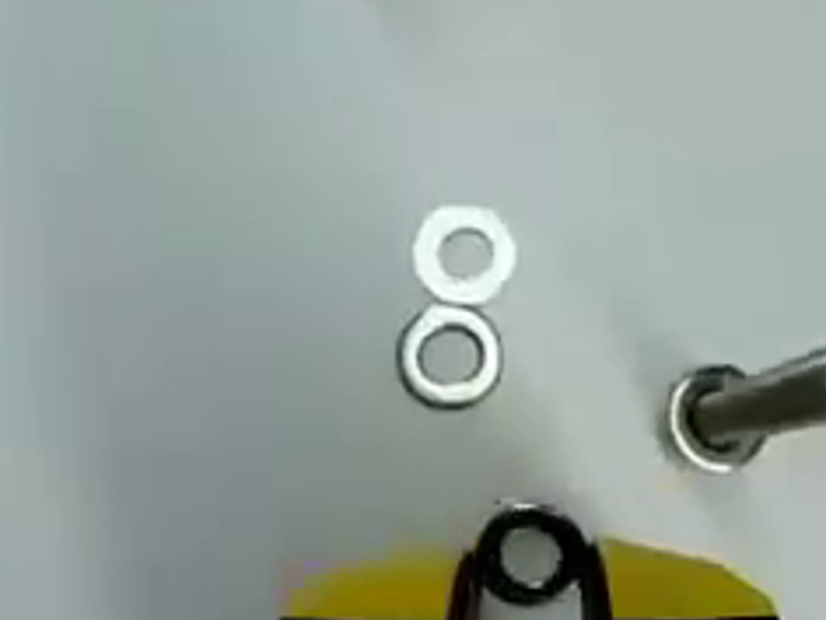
the washer near (456, 222) real width ... 2 cm
depth to the washer near (456, 222) ... 14 cm
